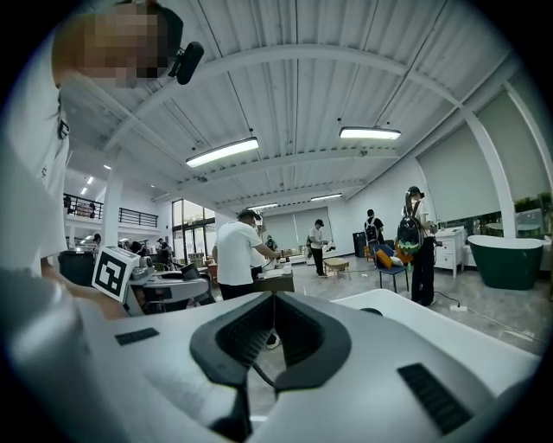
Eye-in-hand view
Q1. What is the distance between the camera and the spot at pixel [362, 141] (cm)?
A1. It's about 211.2 centimetres away.

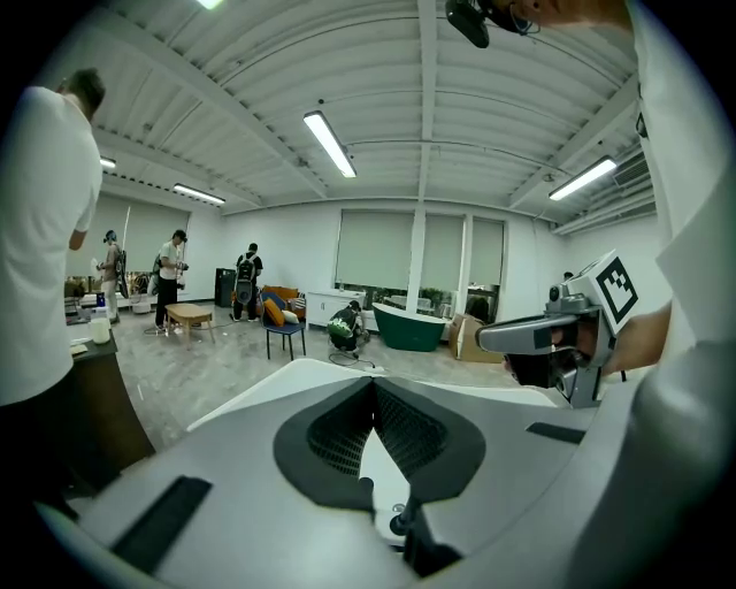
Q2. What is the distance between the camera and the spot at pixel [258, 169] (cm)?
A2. It's about 238.7 centimetres away.

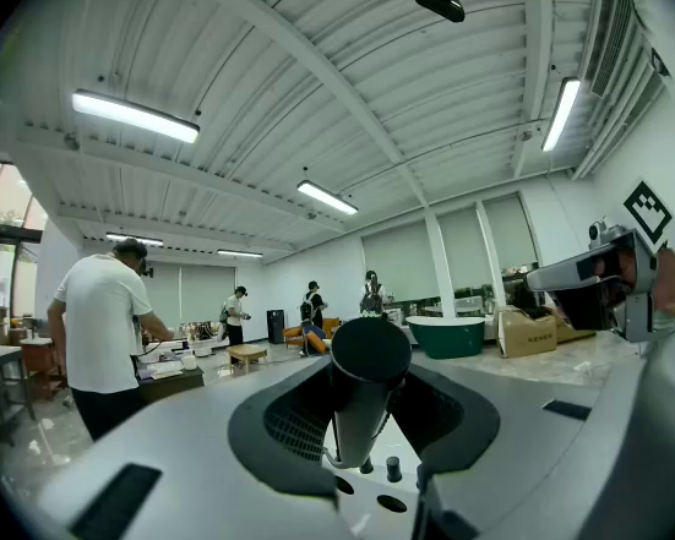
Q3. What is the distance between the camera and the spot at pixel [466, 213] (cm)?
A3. It's about 293.7 centimetres away.

